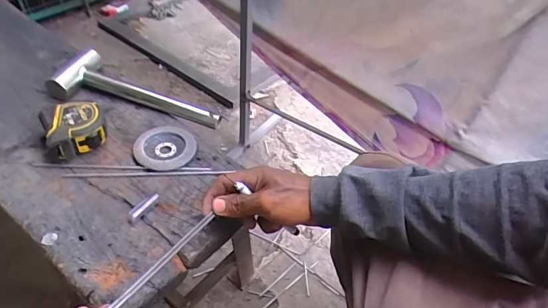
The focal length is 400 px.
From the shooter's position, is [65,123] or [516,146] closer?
[65,123]

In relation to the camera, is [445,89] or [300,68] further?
[300,68]

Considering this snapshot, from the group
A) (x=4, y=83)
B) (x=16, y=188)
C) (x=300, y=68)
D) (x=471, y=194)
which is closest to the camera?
(x=471, y=194)

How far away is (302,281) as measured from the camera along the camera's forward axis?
2.828ft

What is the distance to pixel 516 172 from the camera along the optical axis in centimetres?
35.4

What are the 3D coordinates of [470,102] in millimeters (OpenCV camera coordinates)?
(397, -104, 817)

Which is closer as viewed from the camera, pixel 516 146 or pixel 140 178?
pixel 140 178

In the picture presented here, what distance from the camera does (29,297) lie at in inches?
32.21

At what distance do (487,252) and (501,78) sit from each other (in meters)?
0.54

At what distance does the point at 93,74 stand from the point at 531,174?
0.58 m

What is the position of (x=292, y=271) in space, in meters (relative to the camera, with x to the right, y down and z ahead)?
(0.040, 0.259, 0.887)

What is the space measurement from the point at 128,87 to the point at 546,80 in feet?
2.40

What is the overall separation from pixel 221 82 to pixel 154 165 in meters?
0.79

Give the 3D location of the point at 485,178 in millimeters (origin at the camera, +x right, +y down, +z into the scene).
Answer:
(191, 22, 365)

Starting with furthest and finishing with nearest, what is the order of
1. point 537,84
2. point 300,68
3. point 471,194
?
point 300,68 → point 537,84 → point 471,194

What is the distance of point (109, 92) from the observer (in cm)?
62.1

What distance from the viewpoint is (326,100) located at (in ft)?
3.36

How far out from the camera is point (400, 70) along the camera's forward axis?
93.9 centimetres

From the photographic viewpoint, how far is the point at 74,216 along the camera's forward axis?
18.81 inches

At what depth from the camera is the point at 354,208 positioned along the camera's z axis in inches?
16.05

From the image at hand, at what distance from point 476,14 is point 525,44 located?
10.9cm

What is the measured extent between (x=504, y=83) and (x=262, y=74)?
0.77 meters

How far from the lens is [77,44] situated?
1.30 m
